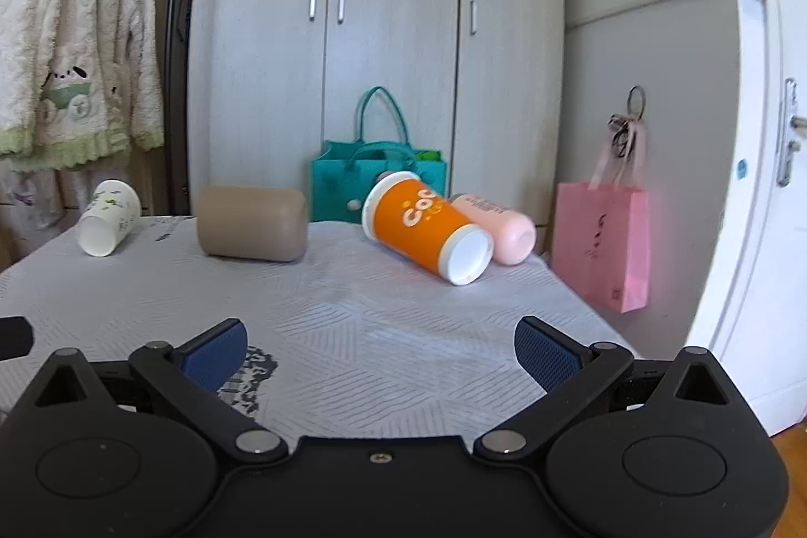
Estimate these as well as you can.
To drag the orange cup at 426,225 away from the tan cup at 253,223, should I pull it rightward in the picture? yes
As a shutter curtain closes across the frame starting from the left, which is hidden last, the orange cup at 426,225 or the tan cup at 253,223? the orange cup
